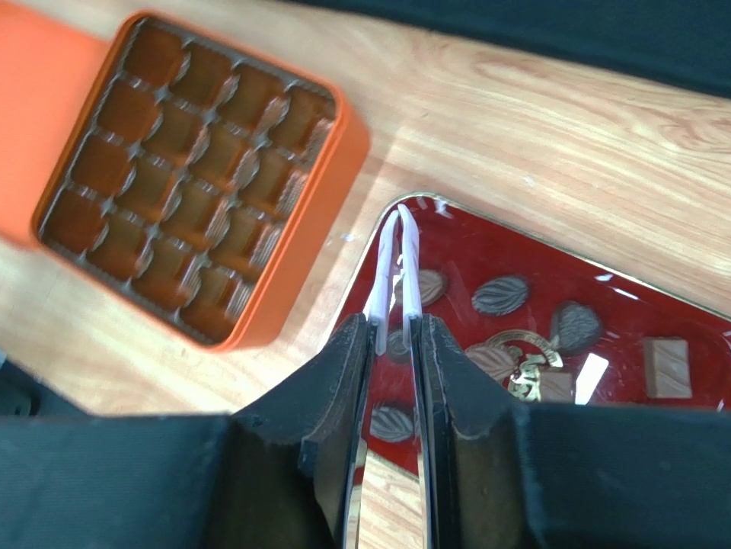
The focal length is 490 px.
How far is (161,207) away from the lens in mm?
360

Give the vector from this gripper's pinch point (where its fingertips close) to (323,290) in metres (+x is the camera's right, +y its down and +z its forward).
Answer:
(-0.037, -0.005, 0.200)

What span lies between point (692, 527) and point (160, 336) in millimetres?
398

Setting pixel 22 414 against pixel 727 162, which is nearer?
pixel 727 162

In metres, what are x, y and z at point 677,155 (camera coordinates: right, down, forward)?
(0.193, -0.073, 0.291)

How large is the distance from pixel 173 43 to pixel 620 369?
368 millimetres

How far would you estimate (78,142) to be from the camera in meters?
0.352

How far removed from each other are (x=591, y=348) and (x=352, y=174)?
0.192m

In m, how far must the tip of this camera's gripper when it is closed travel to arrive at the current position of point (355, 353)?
0.041

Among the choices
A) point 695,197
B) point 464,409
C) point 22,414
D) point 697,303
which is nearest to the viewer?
point 464,409

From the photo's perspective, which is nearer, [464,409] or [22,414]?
[464,409]

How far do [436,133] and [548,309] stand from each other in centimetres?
14.0

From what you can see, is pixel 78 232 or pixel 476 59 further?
pixel 78 232

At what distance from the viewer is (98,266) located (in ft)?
1.140

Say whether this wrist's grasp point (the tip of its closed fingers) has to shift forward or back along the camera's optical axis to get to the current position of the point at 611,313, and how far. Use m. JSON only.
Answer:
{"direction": "forward", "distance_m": 0.144}

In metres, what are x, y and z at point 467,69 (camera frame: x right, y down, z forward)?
(0.070, -0.141, 0.333)

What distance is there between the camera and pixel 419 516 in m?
0.318

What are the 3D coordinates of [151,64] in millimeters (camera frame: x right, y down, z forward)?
(-152, -150, 356)

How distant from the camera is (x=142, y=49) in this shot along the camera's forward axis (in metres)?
0.352

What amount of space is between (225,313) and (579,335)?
0.234 m

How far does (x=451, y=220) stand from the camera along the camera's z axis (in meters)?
0.323

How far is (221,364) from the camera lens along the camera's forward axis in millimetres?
367

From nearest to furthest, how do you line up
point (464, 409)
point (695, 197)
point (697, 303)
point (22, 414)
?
point (464, 409) → point (697, 303) → point (695, 197) → point (22, 414)

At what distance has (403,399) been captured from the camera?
32.5 centimetres

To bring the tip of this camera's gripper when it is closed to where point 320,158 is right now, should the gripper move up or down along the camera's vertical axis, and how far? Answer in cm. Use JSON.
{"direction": "up", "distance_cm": 8.5}

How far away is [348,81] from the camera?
35.7 cm

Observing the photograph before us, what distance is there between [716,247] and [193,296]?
32.8 cm
